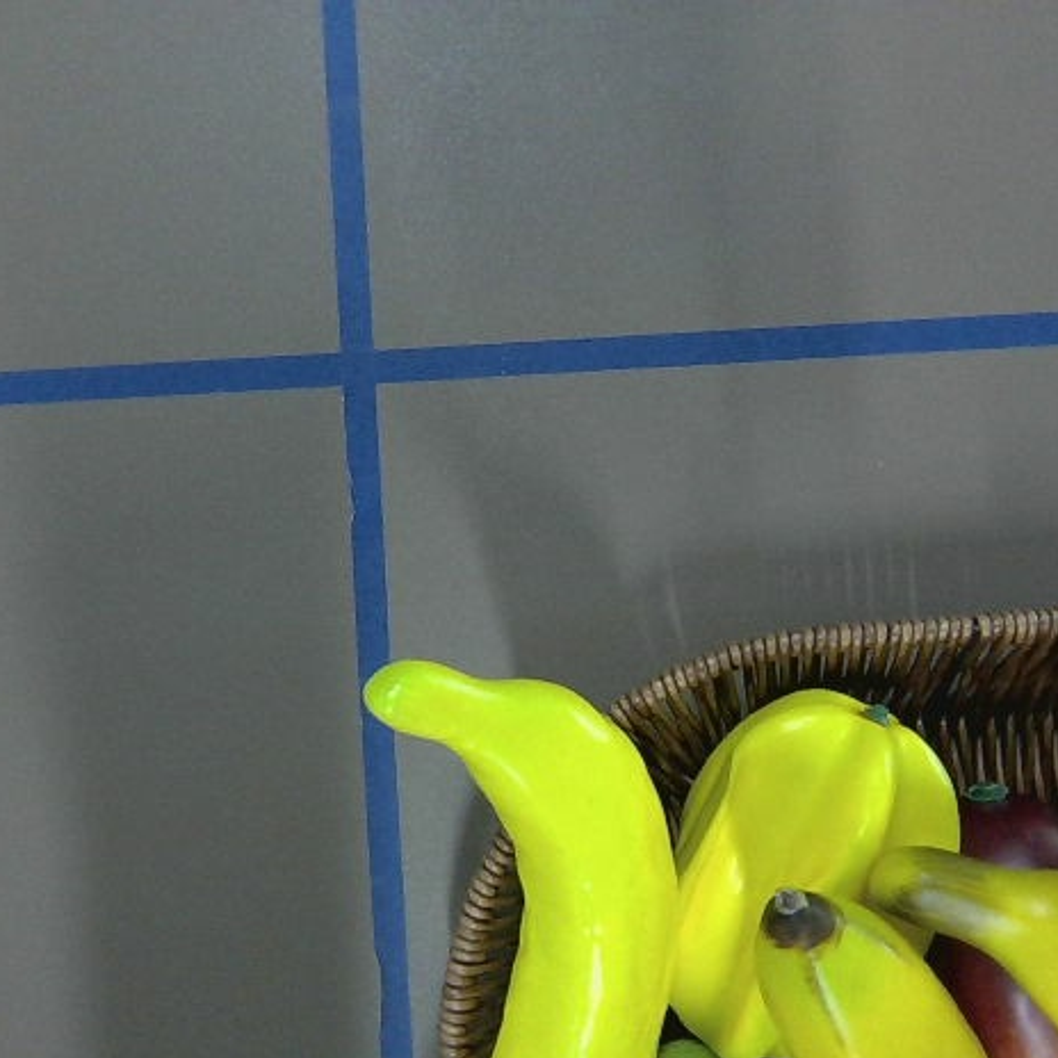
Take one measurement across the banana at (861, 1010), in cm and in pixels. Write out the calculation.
Physical span ≈ 3.5 cm
Opposite edges: (792, 1056), (929, 967)
Apparent span = √((929 − 792)² + (1056 − 967)²) = 163 px
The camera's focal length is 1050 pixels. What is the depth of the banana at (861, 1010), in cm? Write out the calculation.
Depth = focal length × physical span / apparent span = 1050 × 3.5 / 163 = 22.5 cm
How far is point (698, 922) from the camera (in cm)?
26.7
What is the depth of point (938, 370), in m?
0.319
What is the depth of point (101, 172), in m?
0.319
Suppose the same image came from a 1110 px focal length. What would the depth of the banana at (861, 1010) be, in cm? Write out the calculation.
Depth = focal length × physical span / apparent span = 1110 × 3.5 / 163 = 23.8 cm
